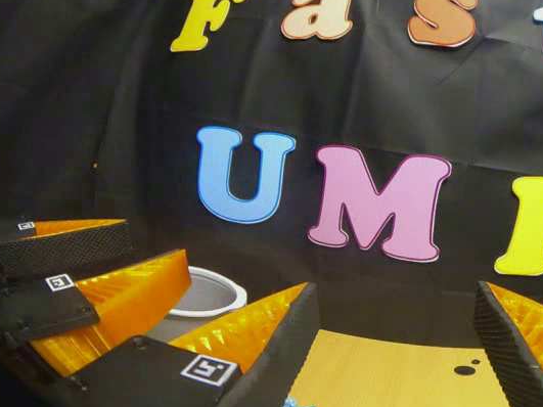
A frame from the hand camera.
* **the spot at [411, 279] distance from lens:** 872mm
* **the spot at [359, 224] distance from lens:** 923mm
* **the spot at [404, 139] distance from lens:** 844mm
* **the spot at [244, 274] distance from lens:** 1106mm
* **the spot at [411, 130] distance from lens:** 832mm
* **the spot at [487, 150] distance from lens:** 746mm
